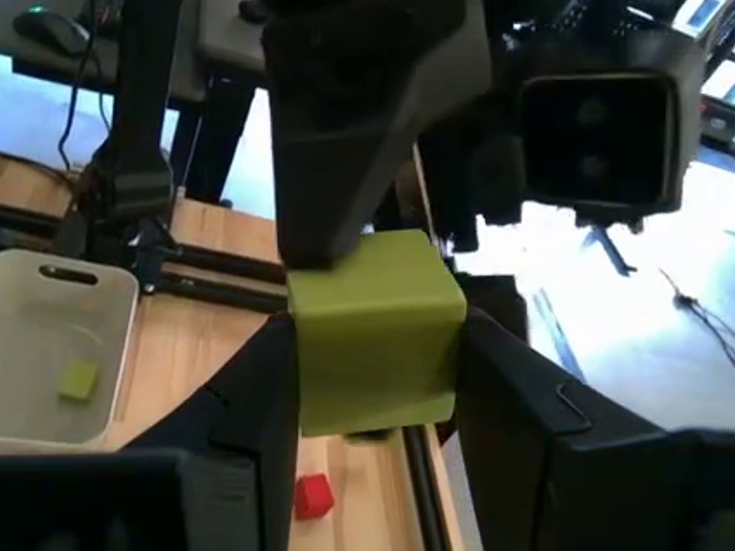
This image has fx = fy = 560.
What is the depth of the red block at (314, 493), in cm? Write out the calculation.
True span ≈ 3.8 cm
Endpoints: (314, 475), (314, 518)
Apparent span = 518 - 475 = 43 px
Depth = focal length * true span / apparent span = 560 * 3.8 / 43 = 49.5 cm
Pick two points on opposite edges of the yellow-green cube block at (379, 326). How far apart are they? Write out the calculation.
True span ≈ 3.9 cm
Endpoints: (371, 235), (389, 426)
Apparent span = sqrt((389 - 371)^2 + (426 - 235)^2) = 192 px
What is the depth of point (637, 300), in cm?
279.4
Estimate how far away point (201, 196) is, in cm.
106.1
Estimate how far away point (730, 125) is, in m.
4.476
